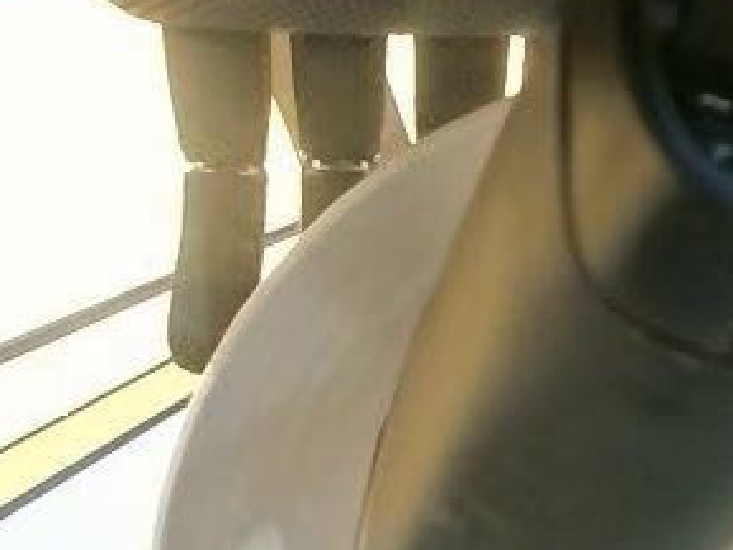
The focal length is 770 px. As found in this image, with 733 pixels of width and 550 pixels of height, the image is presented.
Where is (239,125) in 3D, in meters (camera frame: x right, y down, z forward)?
(-0.021, -0.025, 0.129)

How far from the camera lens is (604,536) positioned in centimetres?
7.6

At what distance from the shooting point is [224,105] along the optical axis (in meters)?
0.126

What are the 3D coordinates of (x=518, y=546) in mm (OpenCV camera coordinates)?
(16, 29, 83)

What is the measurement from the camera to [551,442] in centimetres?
6.9

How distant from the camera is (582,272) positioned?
0.185 feet

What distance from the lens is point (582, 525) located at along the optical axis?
0.248 feet

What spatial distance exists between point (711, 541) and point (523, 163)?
0.042m

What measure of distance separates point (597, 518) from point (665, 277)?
32 millimetres

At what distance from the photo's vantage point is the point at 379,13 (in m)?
0.080

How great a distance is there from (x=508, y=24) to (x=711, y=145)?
0.033 m

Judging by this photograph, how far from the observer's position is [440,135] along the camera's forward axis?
4.45 inches

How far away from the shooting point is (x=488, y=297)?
2.84 inches

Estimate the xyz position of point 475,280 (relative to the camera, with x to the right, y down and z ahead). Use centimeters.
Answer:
(1.1, 0.1, 7.6)

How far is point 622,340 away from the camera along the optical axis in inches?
2.25
